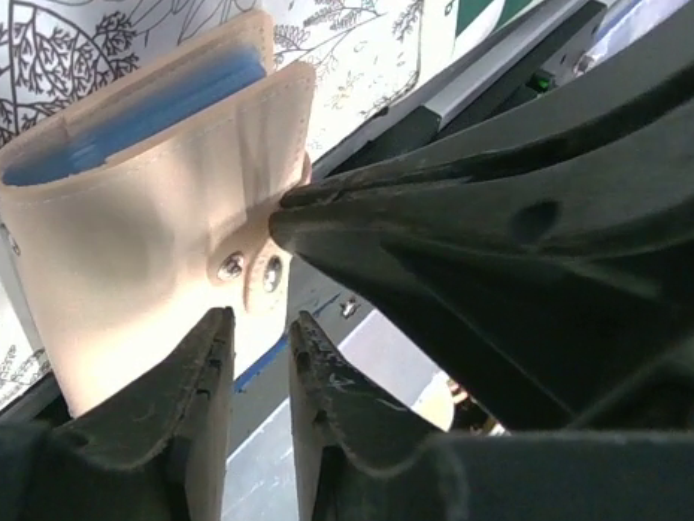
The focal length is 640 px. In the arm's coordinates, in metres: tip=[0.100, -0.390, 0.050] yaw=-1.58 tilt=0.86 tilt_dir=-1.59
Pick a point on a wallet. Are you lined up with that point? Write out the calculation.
Wallet: at (144, 181)
Going straight down, the gripper lands at: (204, 280)
Error right in the picture ≈ -0.009 m
Error up in the picture ≈ 0.039 m
Picture right, in the arm's axes = (cos(yaw), sin(yaw)) = (cos(-1.58), sin(-1.58)) = (-0.009, -1.000)
Picture up, in the arm's axes = (-sin(yaw), cos(yaw)) = (1.000, -0.009)
Move = error right × picture right + error up × picture up = -0.009 × (-0.009, -1.000) + 0.039 × (1.000, -0.009) = (0.039, 0.009) m
Target = tip + move = (0.100, -0.390) + (0.039, 0.009) = (0.139, -0.381) m
Distance to move = √(0.039² + 0.009²) = 0.040 m
Lined up (within 0.02 m)? 0.040 ≥ 0.02, so no
